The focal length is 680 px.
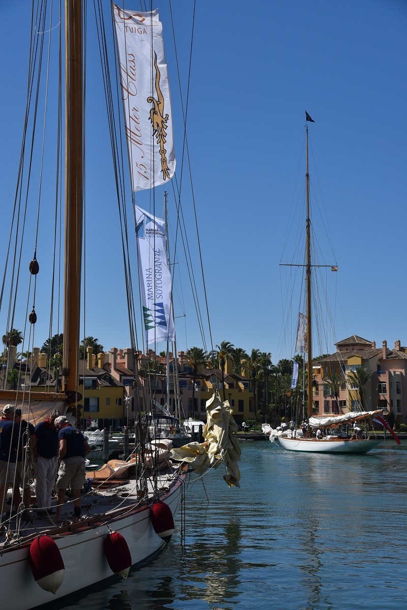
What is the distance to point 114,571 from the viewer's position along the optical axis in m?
10.8

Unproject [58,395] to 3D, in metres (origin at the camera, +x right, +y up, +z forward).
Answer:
(-2.73, -1.71, 12.71)

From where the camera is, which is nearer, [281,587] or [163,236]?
[281,587]

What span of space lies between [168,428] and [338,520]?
33164 millimetres

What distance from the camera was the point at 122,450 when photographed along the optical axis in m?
44.6

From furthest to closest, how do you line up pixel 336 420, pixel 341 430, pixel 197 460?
pixel 341 430, pixel 336 420, pixel 197 460

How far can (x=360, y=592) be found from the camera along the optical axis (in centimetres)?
1216

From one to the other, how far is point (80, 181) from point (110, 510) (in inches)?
270

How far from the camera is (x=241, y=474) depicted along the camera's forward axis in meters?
38.1

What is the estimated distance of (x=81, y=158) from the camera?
14.7 meters

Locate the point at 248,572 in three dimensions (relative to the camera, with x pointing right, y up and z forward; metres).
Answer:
(0.90, -5.41, 13.67)

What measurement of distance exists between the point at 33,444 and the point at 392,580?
7.39 meters

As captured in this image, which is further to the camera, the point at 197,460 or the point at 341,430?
the point at 341,430

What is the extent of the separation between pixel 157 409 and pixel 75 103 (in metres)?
56.2

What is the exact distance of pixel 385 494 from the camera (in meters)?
28.2

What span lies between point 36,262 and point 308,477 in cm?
2670

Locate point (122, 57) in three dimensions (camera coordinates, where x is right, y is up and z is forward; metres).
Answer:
(-2.07, 6.31, 17.20)

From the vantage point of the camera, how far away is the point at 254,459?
1992 inches

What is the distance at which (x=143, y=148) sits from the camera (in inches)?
683

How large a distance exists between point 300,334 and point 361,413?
1160 cm

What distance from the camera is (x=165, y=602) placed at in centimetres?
1144

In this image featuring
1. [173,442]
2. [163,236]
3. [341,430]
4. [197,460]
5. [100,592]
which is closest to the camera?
[100,592]

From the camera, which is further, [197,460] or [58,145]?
[58,145]
